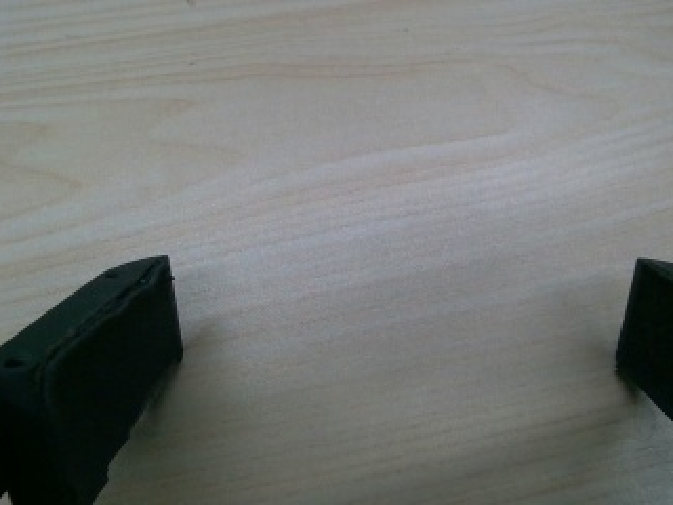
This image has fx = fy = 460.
I want to know how far point column 648, row 304 is from point column 610, row 167. Give it in centimetres.
5.2 centimeters.
What distance separates point column 648, row 304 from the camera? Give it in centimetres.
7.6 centimeters.
How far does point column 579, row 367 lie from the point of view of this shot? Give it in centimetres.
9.2 centimeters.
I'd like to know the distance between point column 579, row 367 and point column 238, row 379. Give it in centimetres.
7.1 centimeters.
Give me the depth of point column 461, row 83. Give it in centimetres.
12.9 centimeters.
Point column 253, row 348 — depth? Give it in centimetres.
9.8 centimeters.
